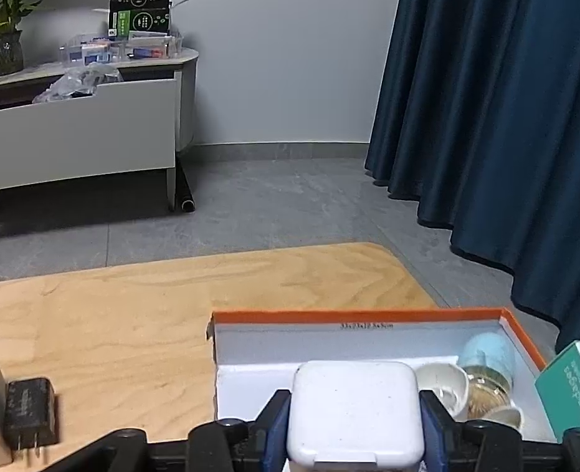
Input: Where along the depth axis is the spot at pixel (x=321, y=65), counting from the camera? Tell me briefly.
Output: 167.4 cm, roughly.
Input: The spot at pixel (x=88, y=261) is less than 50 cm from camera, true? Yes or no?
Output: no
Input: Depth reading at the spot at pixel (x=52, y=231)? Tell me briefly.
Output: About 126.5 cm.
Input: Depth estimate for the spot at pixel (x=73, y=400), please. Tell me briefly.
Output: Close to 29.9 cm.
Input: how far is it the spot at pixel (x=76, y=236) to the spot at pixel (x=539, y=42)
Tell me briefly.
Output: Around 134.2 cm, point to point.
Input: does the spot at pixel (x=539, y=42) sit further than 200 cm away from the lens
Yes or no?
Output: no
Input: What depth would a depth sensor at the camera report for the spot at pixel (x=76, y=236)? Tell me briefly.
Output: 125.0 cm.
